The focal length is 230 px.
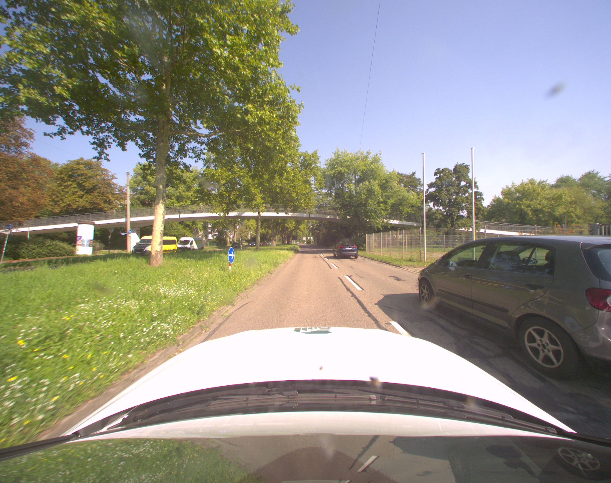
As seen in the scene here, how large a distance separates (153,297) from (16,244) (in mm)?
30488

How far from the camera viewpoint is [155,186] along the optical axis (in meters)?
9.79

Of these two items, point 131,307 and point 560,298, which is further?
point 131,307

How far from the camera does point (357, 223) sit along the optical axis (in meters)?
29.4

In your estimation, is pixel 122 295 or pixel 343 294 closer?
pixel 122 295

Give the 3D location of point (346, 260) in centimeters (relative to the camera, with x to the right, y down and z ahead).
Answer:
(299, 161, 1873)

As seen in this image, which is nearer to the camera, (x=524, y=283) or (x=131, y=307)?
(x=524, y=283)

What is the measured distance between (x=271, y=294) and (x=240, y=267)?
4.37 meters

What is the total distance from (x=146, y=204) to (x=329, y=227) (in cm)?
4079

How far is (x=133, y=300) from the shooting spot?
4.56m

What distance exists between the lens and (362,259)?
1922cm

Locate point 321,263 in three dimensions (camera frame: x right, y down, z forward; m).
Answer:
(0.84, 1.66, 16.71)

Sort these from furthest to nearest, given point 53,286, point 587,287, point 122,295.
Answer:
point 53,286
point 122,295
point 587,287

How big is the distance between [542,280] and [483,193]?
36369 millimetres

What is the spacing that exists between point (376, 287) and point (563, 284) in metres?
5.33

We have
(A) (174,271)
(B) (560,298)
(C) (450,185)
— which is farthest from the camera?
(C) (450,185)

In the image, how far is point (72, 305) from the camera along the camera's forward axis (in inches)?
154

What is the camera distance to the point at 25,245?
20.7 meters

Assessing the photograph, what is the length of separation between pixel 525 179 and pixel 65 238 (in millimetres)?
77887

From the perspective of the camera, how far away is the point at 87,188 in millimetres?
36613

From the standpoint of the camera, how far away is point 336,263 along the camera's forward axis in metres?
15.7

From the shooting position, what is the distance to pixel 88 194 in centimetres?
3762

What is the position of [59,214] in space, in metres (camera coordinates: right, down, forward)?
(-41.12, -4.07, 37.50)
